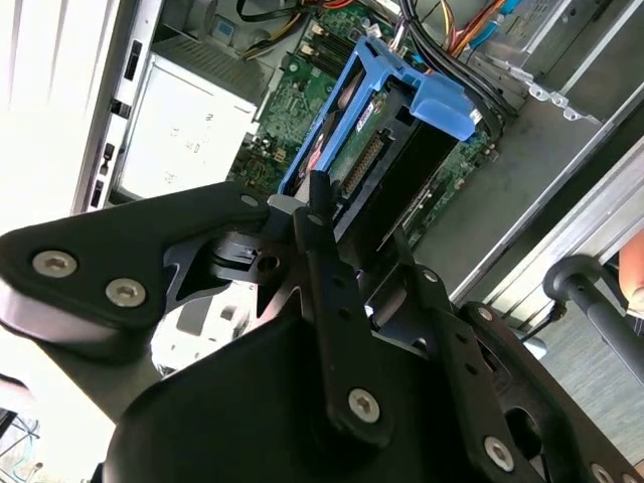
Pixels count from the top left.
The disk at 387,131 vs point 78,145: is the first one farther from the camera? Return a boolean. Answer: false
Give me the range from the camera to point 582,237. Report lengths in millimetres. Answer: approx. 542 mm
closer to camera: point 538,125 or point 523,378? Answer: point 523,378
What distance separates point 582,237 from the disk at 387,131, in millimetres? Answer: approx. 537 mm
